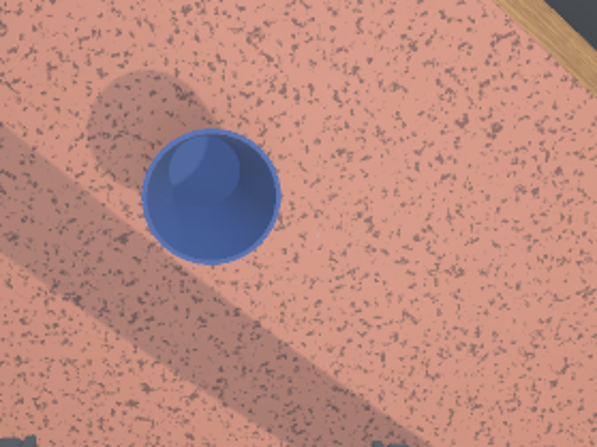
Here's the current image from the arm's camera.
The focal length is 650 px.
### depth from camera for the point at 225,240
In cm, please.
About 41.5 cm

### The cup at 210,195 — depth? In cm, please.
About 47.4 cm

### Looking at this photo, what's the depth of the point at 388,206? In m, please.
About 0.506 m

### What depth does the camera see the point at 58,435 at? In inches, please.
About 19.9 in

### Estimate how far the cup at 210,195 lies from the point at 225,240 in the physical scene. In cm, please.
About 6.9 cm

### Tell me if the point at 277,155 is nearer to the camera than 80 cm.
Yes

